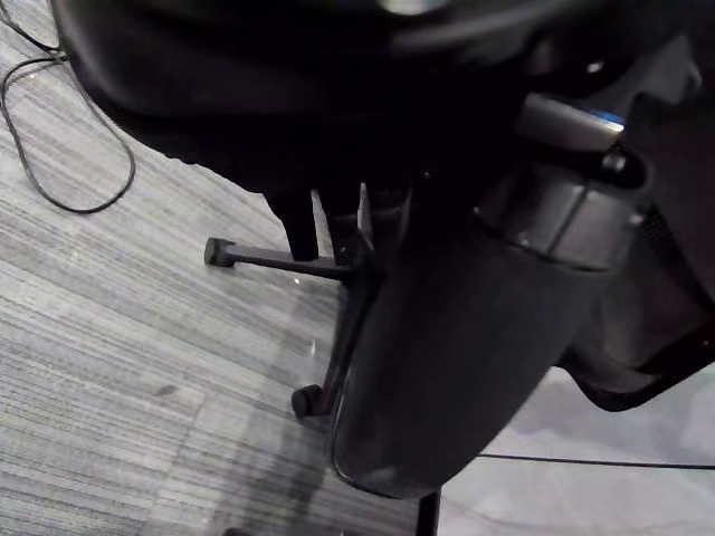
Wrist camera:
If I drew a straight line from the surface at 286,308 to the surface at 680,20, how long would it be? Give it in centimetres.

I'd say 75.2 centimetres.

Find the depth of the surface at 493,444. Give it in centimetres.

Close to 73.9 centimetres.

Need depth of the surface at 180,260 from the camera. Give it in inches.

Somewhere near 24.6 inches.

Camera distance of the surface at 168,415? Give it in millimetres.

Around 561 millimetres.

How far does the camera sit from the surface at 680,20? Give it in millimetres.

Approximately 36 millimetres.

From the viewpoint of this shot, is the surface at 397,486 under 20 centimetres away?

Yes.

